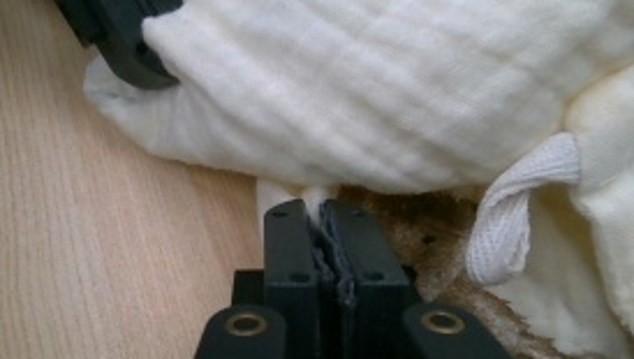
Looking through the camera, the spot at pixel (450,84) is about 3.9 inches away.
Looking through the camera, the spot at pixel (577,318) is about 4.5 inches away.
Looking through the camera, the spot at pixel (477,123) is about 4.0 inches away.
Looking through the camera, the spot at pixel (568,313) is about 4.5 inches away.
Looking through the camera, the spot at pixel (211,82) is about 4.4 inches away.
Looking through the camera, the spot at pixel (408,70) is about 3.9 inches away.
